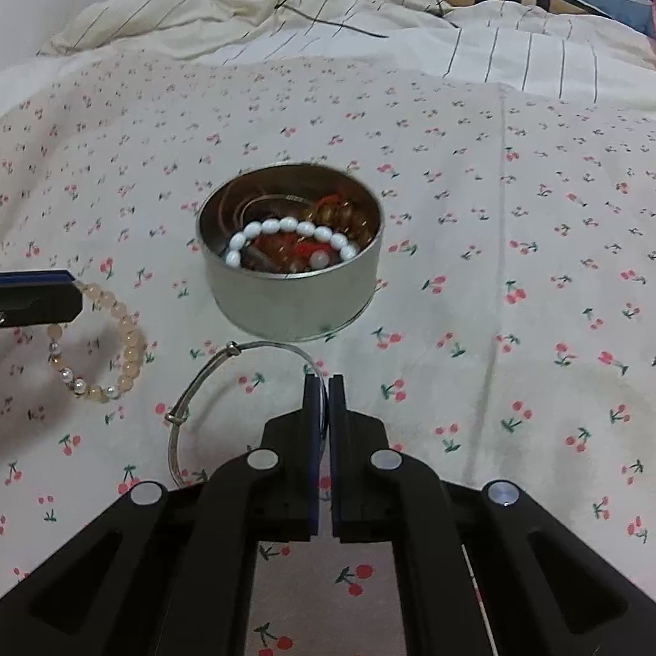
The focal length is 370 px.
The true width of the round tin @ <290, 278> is 8.4 cm.
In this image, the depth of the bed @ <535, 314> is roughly 17.2 cm.
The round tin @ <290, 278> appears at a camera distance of 15.9 cm.
